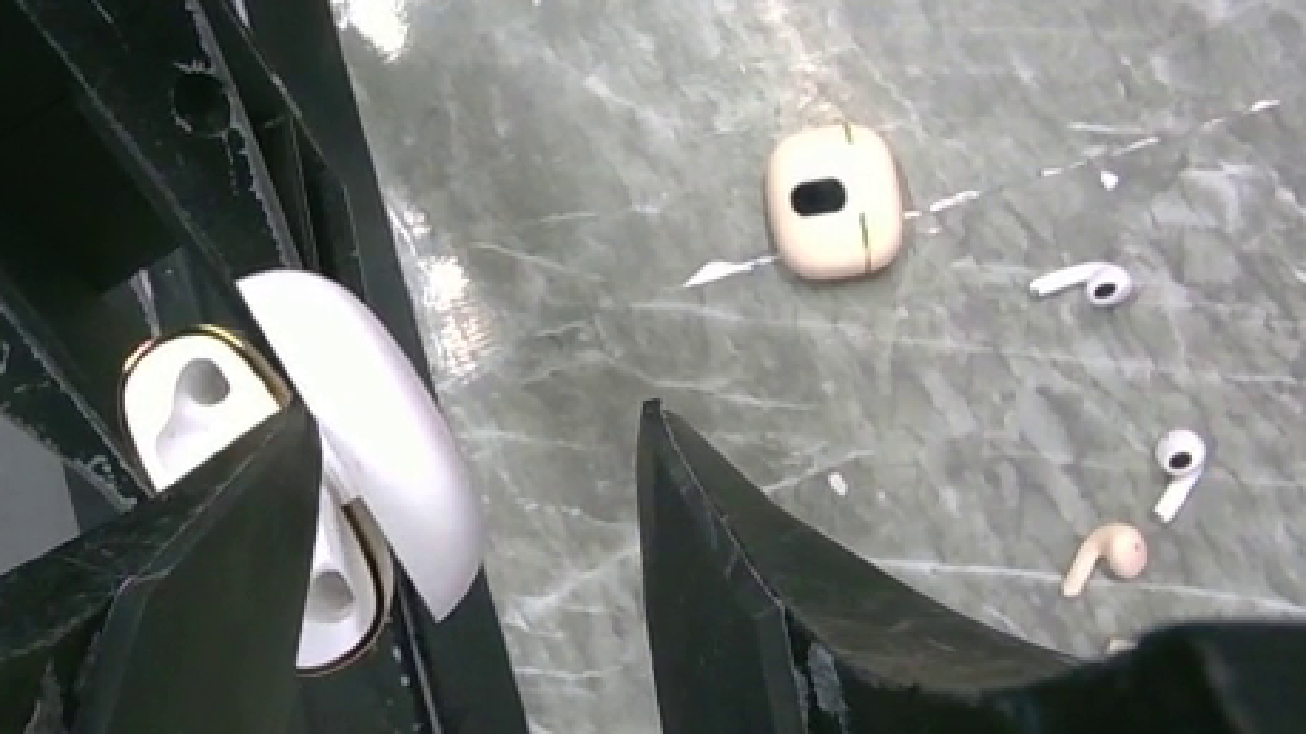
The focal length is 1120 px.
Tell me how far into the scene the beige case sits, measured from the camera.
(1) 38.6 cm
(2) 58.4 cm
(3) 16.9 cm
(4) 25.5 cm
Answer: 1
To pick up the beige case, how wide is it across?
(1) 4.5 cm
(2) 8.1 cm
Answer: 1
